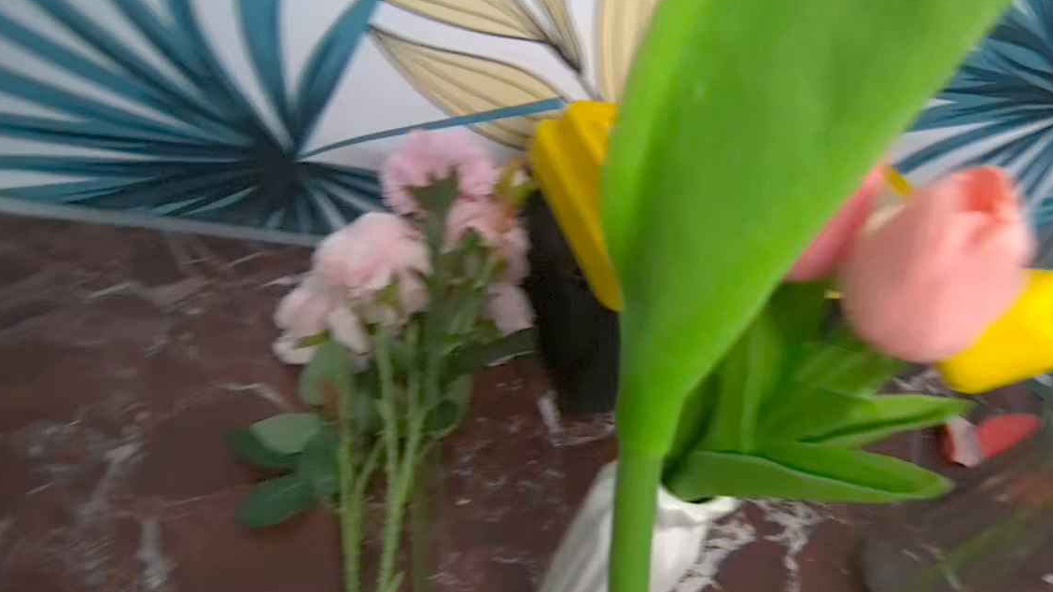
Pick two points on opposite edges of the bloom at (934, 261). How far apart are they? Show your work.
Actual size ≈ 3.6 cm
Opposite edges: (905, 202), (974, 340)
Size in pixels = √((974 - 905)² + (340 - 202)²) = 154 px
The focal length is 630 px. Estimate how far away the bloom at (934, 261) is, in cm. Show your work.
Distance from the camera = focal length · actual size / size in pixels = 630 · 3.6 / 154 = 14.7 cm
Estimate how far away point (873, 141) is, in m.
0.054
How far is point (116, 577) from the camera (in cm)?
33.5
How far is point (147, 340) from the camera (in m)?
0.428
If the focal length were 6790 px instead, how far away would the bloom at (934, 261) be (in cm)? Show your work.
Distance from the camera = focal length · actual size / size in pixels = 6790 · 3.6 / 154 = 158.7 cm
